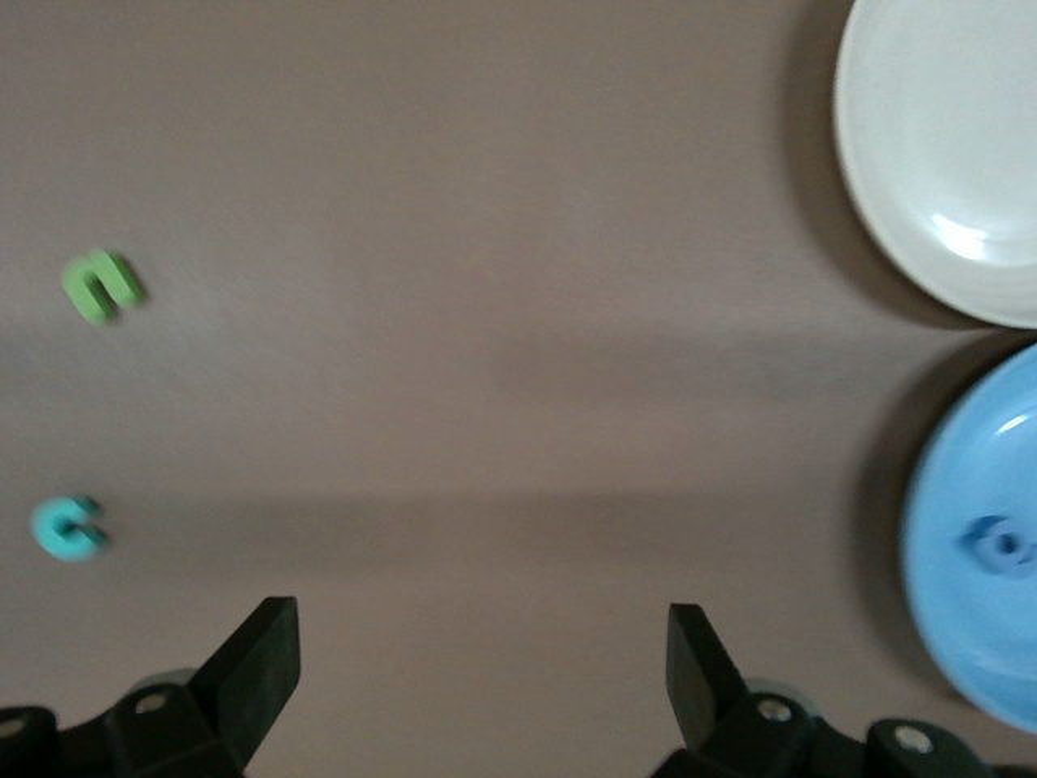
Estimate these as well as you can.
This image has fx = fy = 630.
[request] Would it be wrong to say the lime green arch-shaped letter is in the left half of the picture?
[reply] No.
[request] Within the frame, could more equal-width items be lined up side by side to the right of the lime green arch-shaped letter than to its left?
[reply] Yes.
